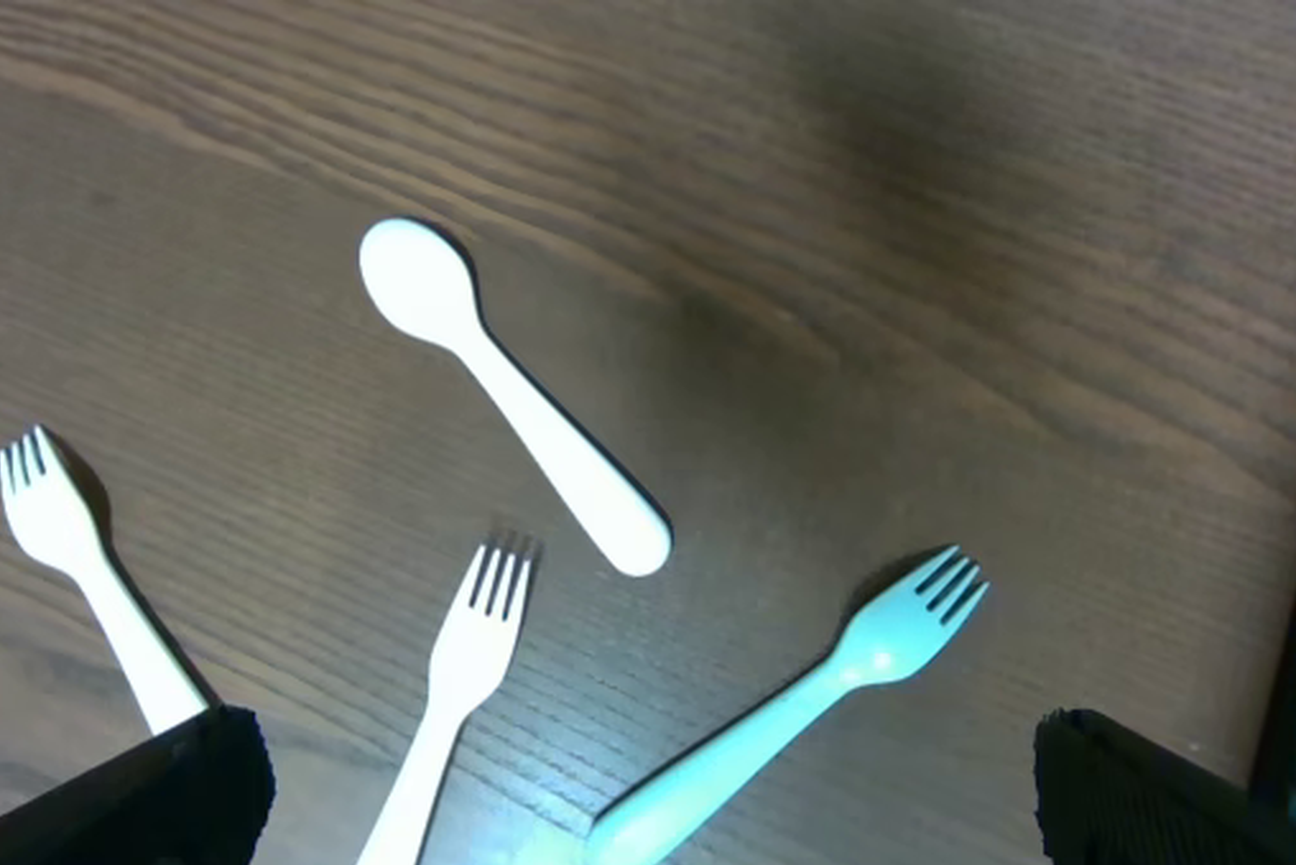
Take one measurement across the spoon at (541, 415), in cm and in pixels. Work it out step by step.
Actual size ~ 15.8 cm
Edge pixels: (370, 228), (667, 552)
Apparent size = sqrt((667 - 370)**2 + (552 - 228)**2) = 440 px
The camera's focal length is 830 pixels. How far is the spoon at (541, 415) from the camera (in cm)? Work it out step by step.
Distance from the camera = focal length * actual size / apparent size = 830 * 15.8 / 440 = 29.8 cm
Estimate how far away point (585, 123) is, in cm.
30.4
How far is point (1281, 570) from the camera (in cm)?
26.9
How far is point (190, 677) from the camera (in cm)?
28.8
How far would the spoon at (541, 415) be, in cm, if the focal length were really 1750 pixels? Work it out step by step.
Distance from the camera = focal length * actual size / apparent size = 1750 * 15.8 / 440 = 62.8 cm
